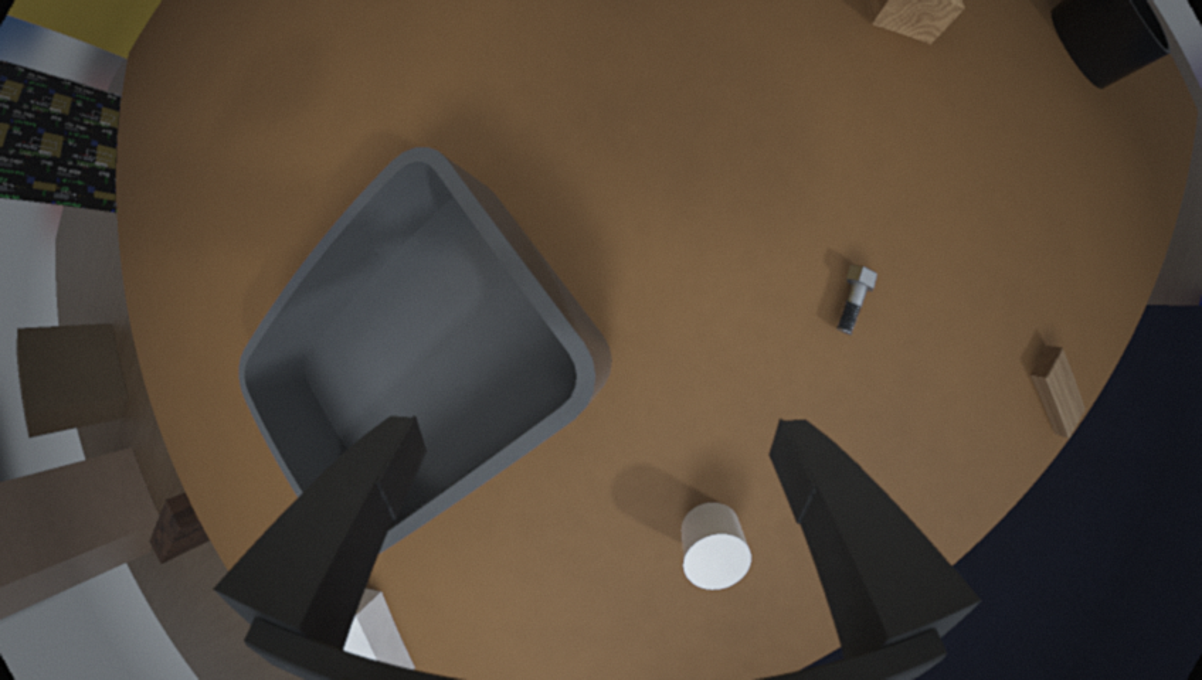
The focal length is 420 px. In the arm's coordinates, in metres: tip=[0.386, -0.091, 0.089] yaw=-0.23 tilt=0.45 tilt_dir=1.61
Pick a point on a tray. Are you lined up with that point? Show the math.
Tray: at (423, 339)
Spot straight below the gripper: (626, 382)
Offset right in the picture ≈ -0.096 m
Offset up in the picture ≈ 0.018 m
Picture right, in the arm's axes = (cos(yaw), sin(yaw)) = (cos(-0.23), sin(-0.23)) = (0.974, -0.228)
Picture up, in the arm's axes = (-sin(yaw), cos(yaw)) = (0.228, 0.974)
Move = offset right · picture right + offset up · picture up = -0.096 · (0.974, -0.228) + 0.018 · (0.228, 0.974) = (-0.089, 0.039) m
New position = tip + move = (0.386, -0.091) + (-0.089, 0.039) = (0.297, -0.052) m
Distance to move = √((-0.089)² + 0.039²) = 0.097 m
Lined up (within 0.02 m)? 0.097 ≥ 0.02, so no
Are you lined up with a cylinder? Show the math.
Cylinder: at (713, 546)
Spot straight below the gripper: (626, 382)
Offset right in the picture ≈ 0.039 m
Offset up in the picture ≈ -0.061 m
Picture right, in the arm's axes = (cos(yaw), sin(yaw)) = (cos(-0.23), sin(-0.23)) = (0.974, -0.228)
Picture up, in the arm's axes = (-sin(yaw), cos(yaw)) = (0.228, 0.974)
Move = offset right · picture right + offset up · picture up = 0.039 · (0.974, -0.228) + (-0.061) · (0.228, 0.974) = (0.024, -0.068) m
New position = tip + move = (0.386, -0.091) + (0.024, -0.068) = (0.410, -0.159) m
Distance to move = √(0.024² + (-0.068)²) = 0.072 m
Lined up (within 0.02 m)? 0.072 ≥ 0.02, so no
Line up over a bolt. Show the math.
Bolt: at (855, 295)
Spot straight below the gripper: (626, 382)
Offset right in the picture ≈ 0.099 m
Offset up in the picture ≈ 0.040 m
Picture right, in the arm's axes = (cos(yaw), sin(yaw)) = (cos(-0.23), sin(-0.23)) = (0.974, -0.228)
Picture up, in the arm's axes = (-sin(yaw), cos(yaw)) = (0.228, 0.974)
Move = offset right · picture right + offset up · picture up = 0.099 · (0.974, -0.228) + 0.040 · (0.228, 0.974) = (0.106, 0.016) m
New position = tip + move = (0.386, -0.091) + (0.106, 0.016) = (0.492, -0.075) m
Distance to move = √(0.106² + 0.016²) = 0.107 m
Lined up already (within 0.02 m)? 0.107 ≥ 0.02, so no
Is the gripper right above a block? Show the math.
Block: at (377, 632)
Spot straight below the gripper: (626, 382)
Offset right in the picture ≈ -0.146 m
Offset up in the picture ≈ -0.163 m
Picture right, in the arm's axes = (cos(yaw), sin(yaw)) = (cos(-0.23), sin(-0.23)) = (0.974, -0.228)
Picture up, in the arm's axes = (-sin(yaw), cos(yaw)) = (0.228, 0.974)
Move = offset right · picture right + offset up · picture up = -0.146 · (0.974, -0.228) + (-0.163) · (0.228, 0.974) = (-0.179, -0.125) m
New position = tip + move = (0.386, -0.091) + (-0.179, -0.125) = (0.207, -0.216) m
Distance to move = √((-0.179)² + (-0.125)²) = 0.218 m
Lined up (within 0.02 m)? 0.218 ≥ 0.02, so no
